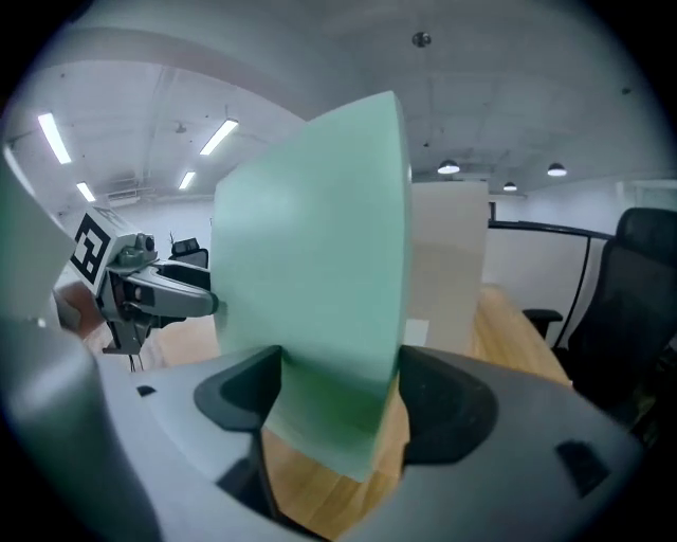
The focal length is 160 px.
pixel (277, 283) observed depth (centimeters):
9
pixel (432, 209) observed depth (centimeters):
23
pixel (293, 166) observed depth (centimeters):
8
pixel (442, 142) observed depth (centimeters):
289
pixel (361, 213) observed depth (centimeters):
6
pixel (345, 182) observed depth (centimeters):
6
